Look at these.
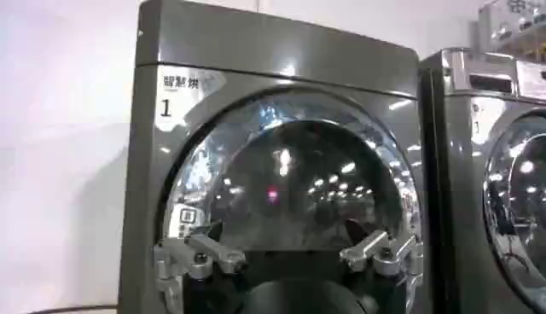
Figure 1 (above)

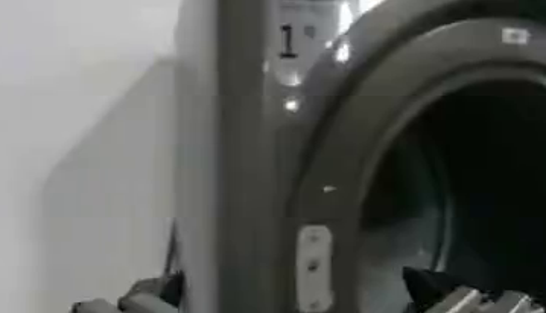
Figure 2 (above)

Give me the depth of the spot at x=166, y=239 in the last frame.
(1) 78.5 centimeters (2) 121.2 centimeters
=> 2
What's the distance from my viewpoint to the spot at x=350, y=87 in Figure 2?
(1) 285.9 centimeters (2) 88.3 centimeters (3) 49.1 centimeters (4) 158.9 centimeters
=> 3
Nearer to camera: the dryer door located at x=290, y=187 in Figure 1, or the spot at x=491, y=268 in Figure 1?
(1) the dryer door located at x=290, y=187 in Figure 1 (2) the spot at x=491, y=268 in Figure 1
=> 1
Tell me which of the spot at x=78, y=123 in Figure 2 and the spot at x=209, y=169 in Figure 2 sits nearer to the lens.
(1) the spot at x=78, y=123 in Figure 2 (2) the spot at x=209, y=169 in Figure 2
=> 2
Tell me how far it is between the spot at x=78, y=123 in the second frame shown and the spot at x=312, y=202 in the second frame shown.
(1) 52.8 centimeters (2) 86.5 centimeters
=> 2
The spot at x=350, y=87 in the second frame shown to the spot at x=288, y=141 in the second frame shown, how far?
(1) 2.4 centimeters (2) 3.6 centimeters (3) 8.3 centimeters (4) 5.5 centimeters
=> 3
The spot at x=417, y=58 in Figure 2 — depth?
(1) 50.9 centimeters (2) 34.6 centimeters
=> 1
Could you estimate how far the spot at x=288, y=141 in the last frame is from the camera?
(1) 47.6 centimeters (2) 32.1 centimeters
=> 1
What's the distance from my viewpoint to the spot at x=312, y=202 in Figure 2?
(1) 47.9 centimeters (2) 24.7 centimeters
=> 1
